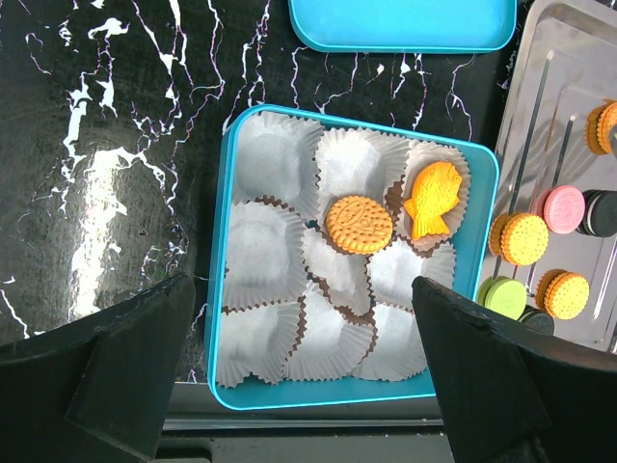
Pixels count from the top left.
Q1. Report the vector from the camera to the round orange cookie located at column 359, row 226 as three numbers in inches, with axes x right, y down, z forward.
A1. 1.4, -0.2, 10.4

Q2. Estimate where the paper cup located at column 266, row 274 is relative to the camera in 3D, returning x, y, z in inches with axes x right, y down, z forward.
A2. -1.2, 1.1, 10.3

